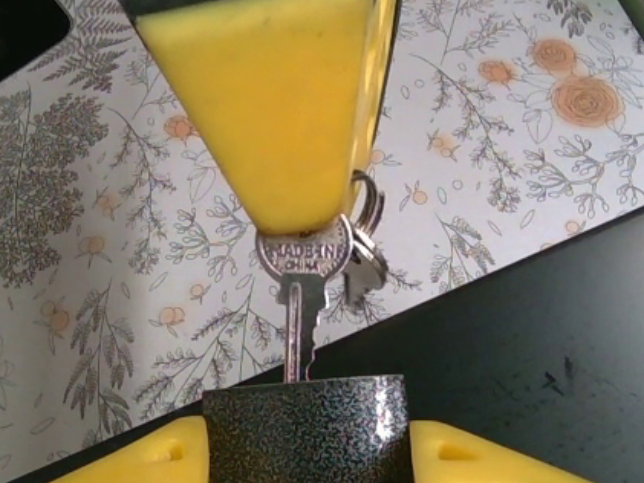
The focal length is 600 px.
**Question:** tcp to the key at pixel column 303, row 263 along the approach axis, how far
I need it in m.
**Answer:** 0.018 meters

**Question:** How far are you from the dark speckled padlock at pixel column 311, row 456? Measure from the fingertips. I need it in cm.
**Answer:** 0.9 centimeters

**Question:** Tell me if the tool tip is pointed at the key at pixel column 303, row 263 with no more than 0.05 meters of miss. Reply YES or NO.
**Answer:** YES

